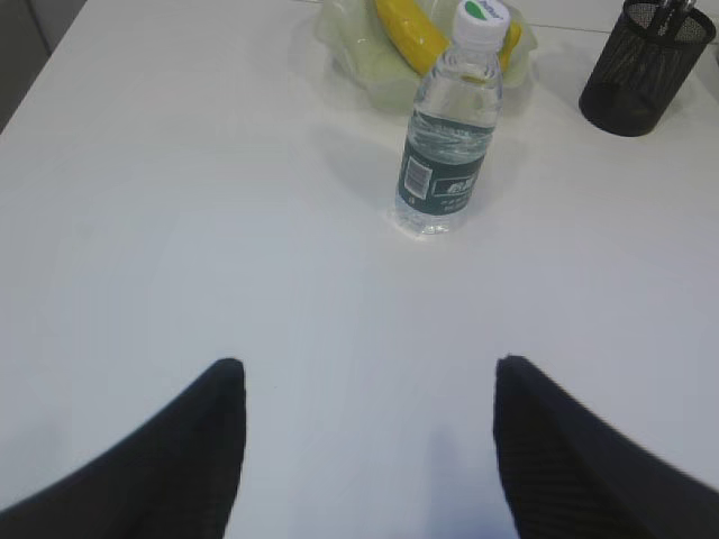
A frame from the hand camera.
How far to the left or right of where the gripper is pointing is the bottle? Use cm. Round it. Use a full sentence. For the fingers to line up with the bottle, the hand should shift 6 cm to the right.
Is the gripper going to be short of the bottle even after moving 10 cm in the direction it points? Yes
